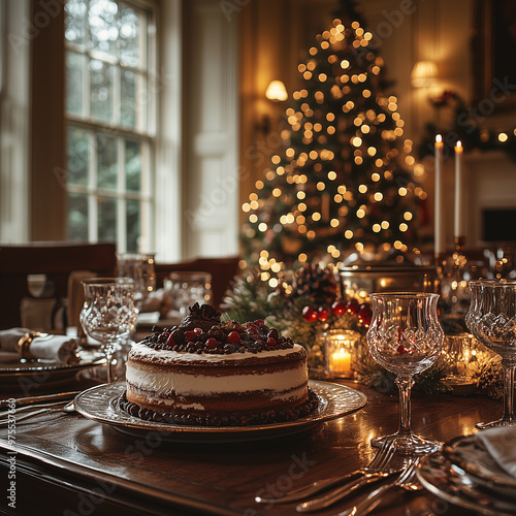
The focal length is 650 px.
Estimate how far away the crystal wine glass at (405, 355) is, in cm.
85.7
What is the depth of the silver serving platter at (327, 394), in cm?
83.4
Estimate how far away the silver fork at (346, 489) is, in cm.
67.4
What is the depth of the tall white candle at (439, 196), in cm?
155.9
